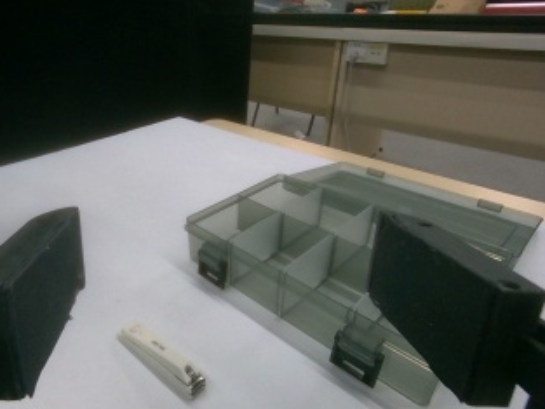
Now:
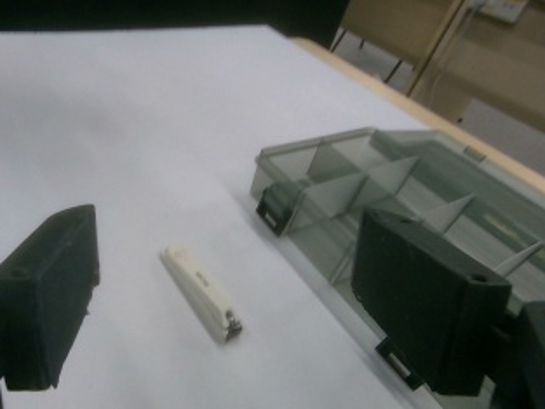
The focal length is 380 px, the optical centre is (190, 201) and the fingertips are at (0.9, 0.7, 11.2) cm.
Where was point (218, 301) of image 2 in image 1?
[176, 360]
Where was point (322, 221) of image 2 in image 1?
[258, 265]
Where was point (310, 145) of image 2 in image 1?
[230, 202]
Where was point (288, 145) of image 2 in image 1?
[209, 208]
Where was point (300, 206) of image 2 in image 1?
[232, 256]
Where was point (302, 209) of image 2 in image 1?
[235, 259]
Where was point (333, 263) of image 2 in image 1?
[275, 298]
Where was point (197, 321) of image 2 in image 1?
[162, 384]
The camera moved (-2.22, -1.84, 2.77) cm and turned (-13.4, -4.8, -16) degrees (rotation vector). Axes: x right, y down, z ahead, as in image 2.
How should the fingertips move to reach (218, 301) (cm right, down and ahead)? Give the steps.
Same point in image 1: (176, 360)
Lens distortion: small
With the camera's turn undone = (176, 360) rotated by (13.4, 4.8, 16) degrees = (179, 259)
Shift in y = 259 - 301 = -42 px
Pixels from centre = 259 - 201 = 58 px
Depth = (focal length * move down - pixels from centre * move ahead) / shift = (380 * (-1.84) - 58 * 2.77) / (-42) = (-699.2 - 160.66) / (-42) = -859.86 / (-42) = 20.5 cm
Right of the camera = (x - centre x) * depth / focal length = (218 - 190) * 20.5 / 380 = 1.5 cm
Down from the camera = (y - centre y) * depth / focal length = (301 - 201) * 20.5 / 380 = 5.4 cm
Offset = (right, down, depth) - fingertips = (1.5, 5.4, 20.5) - (0.9, 0.7, 11.2) = (0.6, 4.7, 9.3) cm
Between the fingers? no
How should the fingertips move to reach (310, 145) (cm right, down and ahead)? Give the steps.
Same point in image 1: (230, 202)
Lens distortion: small
With the camera's turn undone = (230, 202) rotated by (13.4, 4.8, 16) degrees = (274, 128)
Shift in x = 274 - 310 = -36 px
Pixels from centre = 274 - 190 = 84 px
Depth = (focal length * move right - pixels from centre * move ahead) / shift = (380 * (-2.22) - 84 * 2.77) / (-36) = (-843.6 - 232.68) / (-36) = -1076.28 / (-36) = 29.9 cm
Right of the camera = (x - centre x) * depth / focal length = (310 - 190) * 29.9 / 380 = 9.4 cm
Down from the camera = (y - centre y) * depth / focal length = (145 - 201) * 29.9 / 380 = -4.4 cm
Offset = (right, down, depth) - fingertips = (9.4, -4.4, 29.9) - (0.9, 0.7, 11.2) = (8.5, -5.1, 18.7) cm
Between the fingers? no
